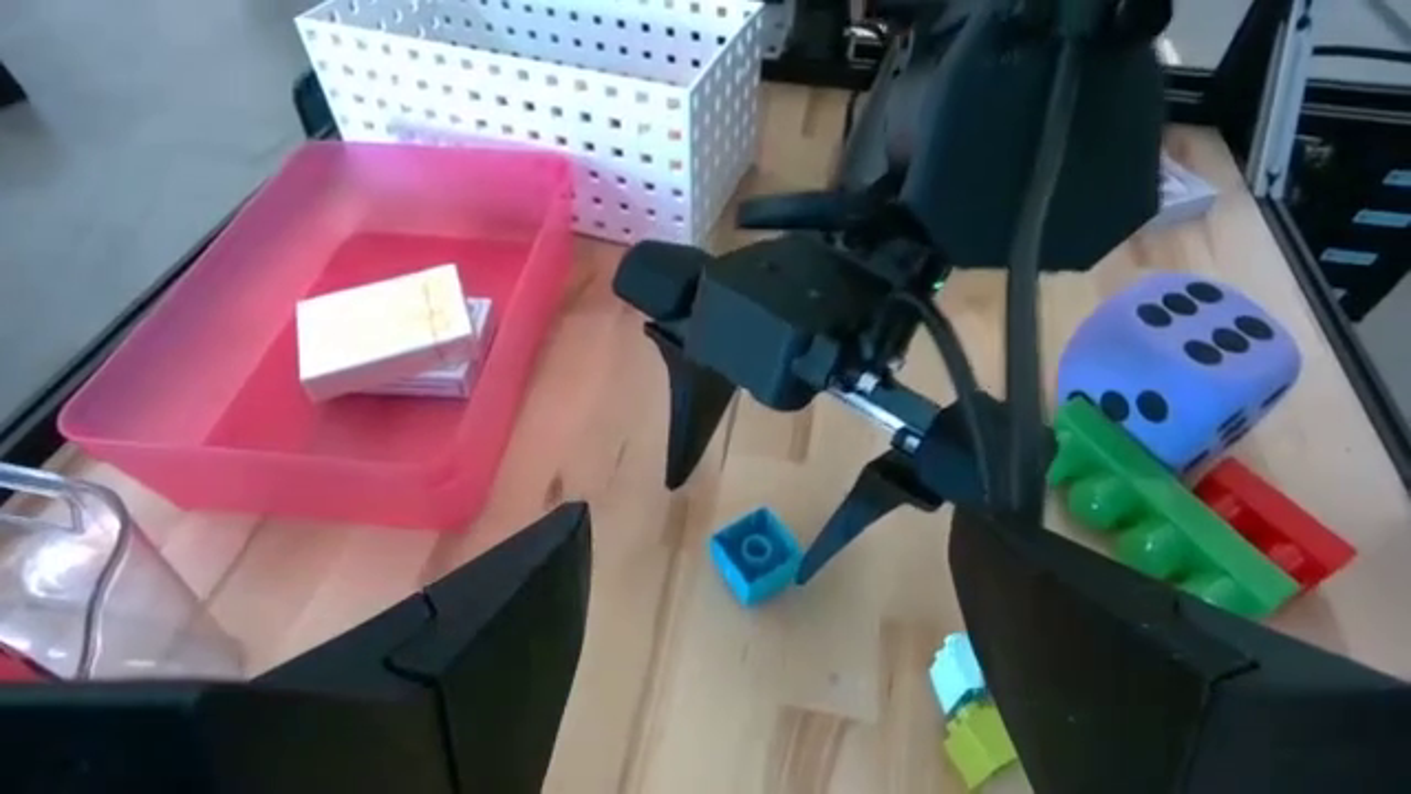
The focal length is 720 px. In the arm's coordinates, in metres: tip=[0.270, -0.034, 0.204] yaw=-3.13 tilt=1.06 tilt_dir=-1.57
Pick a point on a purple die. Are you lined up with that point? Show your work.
Purple die: pixel (1176, 369)
Going straight down, the gripper lands: below the picture
Error right in the picture ≈ 0.208 m
Error up in the picture ≈ 0.171 m
Picture right, in the arm's axes = (cos(yaw), sin(yaw)) = (cos(-3.13), sin(-3.13)) = (-1.000, -0.012)
Picture up, in the arm's axes = (-sin(yaw), cos(yaw)) = (0.012, -1.000)
Move = error right × picture right + error up × picture up = 0.208 × (-1.000, -0.012) + 0.171 × (0.012, -1.000) = (-0.206, -0.173) m
Target = tip + move = (0.270, -0.034) + (-0.206, -0.173) = (0.064, -0.207) m
Length of the move = √((-0.206)² + (-0.173)²) = 0.269 m
Lined up (within 0.02 m)? 0.269 ≥ 0.02, so no
